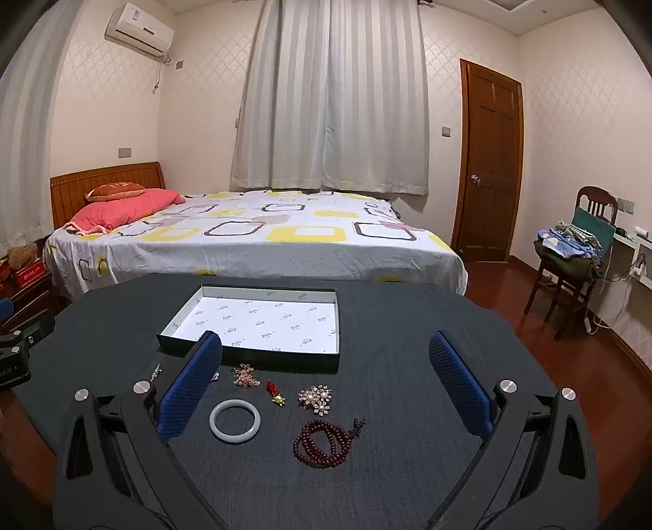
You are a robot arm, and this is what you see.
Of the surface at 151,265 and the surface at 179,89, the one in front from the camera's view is the surface at 151,265.
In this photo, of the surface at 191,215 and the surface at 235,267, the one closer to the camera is the surface at 235,267.
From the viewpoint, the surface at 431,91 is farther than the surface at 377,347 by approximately 4 ft.
